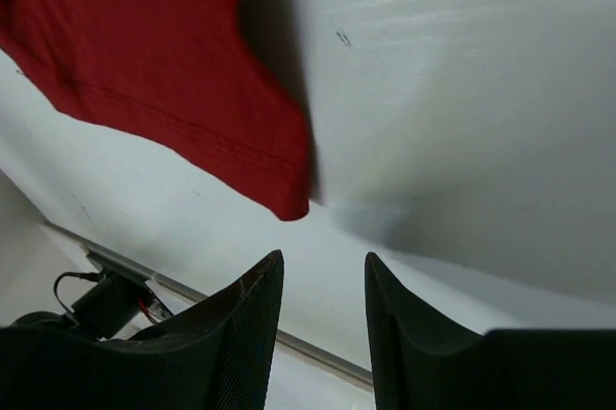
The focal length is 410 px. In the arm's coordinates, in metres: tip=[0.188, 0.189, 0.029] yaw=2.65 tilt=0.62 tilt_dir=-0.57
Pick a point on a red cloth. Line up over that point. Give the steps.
Red cloth: at (134, 48)
Spot straight below the gripper: (353, 227)
Gap right in the image ≈ -0.100 m
Gap up in the image ≈ 0.049 m
Image right, in the arm's axes = (cos(yaw), sin(yaw)) = (cos(2.65), sin(2.65)) = (-0.882, 0.472)
Image up, in the arm's axes = (-sin(yaw), cos(yaw)) = (-0.472, -0.882)
Move = gap right × image right + gap up × image up = -0.100 × (-0.882, 0.472) + 0.049 × (-0.472, -0.882) = (0.065, -0.090) m
Target = tip + move = (0.188, 0.189) + (0.065, -0.090) = (0.253, 0.099) m
Distance to move = √(0.065² + (-0.090)²) = 0.111 m
Already lined up (within 0.02 m)? 0.111 ≥ 0.02, so no
